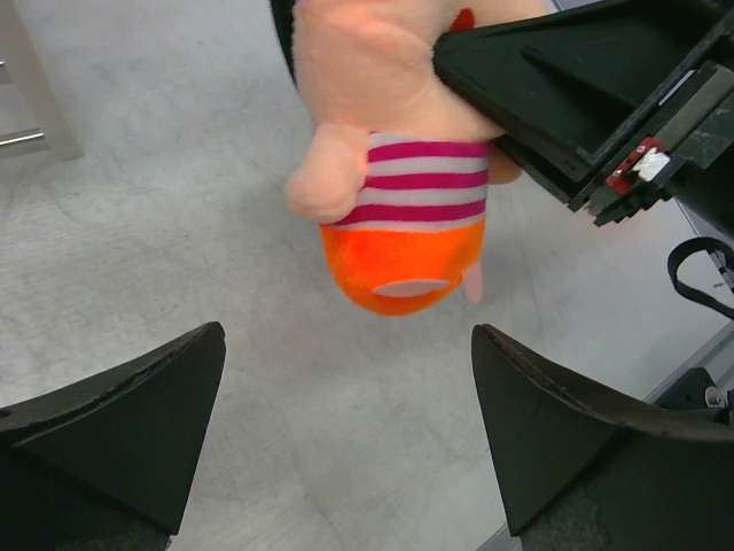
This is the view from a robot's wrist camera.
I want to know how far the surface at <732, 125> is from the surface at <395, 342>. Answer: About 27.5 centimeters.
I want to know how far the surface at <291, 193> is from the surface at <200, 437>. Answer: About 8.8 centimeters.
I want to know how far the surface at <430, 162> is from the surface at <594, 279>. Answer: About 38.3 centimeters.
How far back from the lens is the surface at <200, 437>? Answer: 12.8 centimeters.
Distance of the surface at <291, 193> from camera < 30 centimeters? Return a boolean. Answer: true
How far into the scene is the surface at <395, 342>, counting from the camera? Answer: Approximately 37.4 centimeters.
